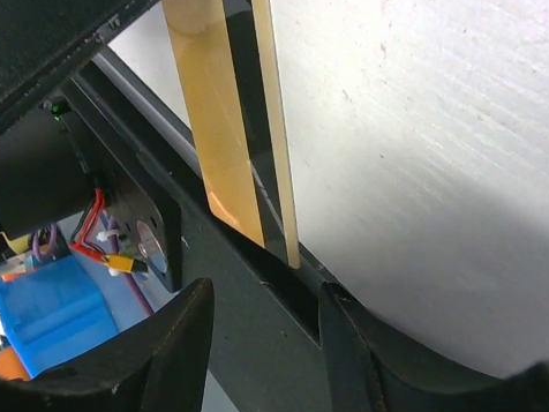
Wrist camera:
1. Does the hand's line of travel pass the gold credit card at [217, 13] at a distance of 0.03 meters or less?
No
2. how much further does the gripper need to advance to be level with the gold credit card at [217, 13]
Answer in metres. Digits only.
0.036
